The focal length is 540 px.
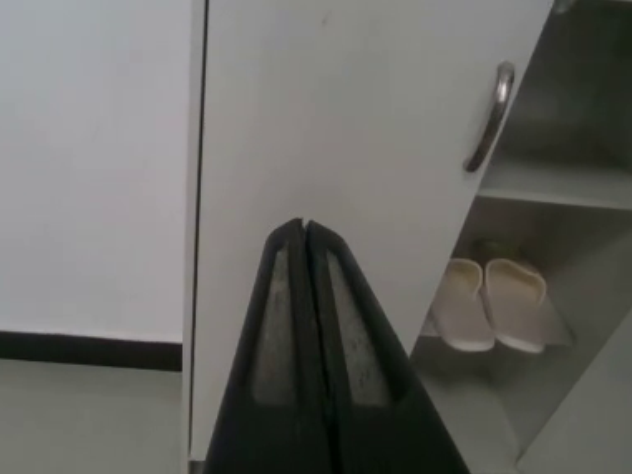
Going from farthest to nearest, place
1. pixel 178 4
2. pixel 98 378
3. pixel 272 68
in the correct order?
pixel 98 378 > pixel 178 4 > pixel 272 68

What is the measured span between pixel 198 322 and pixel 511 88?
343 mm

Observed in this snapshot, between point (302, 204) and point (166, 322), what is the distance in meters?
0.535

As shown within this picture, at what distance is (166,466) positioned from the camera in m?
0.834

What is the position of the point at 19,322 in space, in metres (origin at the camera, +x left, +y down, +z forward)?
(0.513, 0.147, 0.881)

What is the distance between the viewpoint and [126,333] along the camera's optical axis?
3.003 ft

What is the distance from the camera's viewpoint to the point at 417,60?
1.342 ft

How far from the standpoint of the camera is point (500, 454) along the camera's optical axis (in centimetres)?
81.5

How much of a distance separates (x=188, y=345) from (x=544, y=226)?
553 millimetres

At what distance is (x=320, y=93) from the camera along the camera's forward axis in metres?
0.412

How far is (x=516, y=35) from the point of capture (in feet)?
1.345

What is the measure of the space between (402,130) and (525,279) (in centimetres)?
41.2

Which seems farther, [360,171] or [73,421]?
[73,421]

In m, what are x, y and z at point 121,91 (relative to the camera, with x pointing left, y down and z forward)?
(0.249, -0.185, 0.679)

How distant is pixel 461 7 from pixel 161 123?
437 mm

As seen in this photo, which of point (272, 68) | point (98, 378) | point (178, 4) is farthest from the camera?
point (98, 378)

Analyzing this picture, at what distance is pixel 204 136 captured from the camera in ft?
1.364

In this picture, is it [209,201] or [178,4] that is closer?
[209,201]

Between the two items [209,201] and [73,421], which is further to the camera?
[73,421]

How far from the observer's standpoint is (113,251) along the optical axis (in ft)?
2.674

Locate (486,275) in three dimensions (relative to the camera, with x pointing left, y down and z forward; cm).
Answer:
(-22.7, 5.4, 75.8)

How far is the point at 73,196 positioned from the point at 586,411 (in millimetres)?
732

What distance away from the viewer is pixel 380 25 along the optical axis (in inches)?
15.38
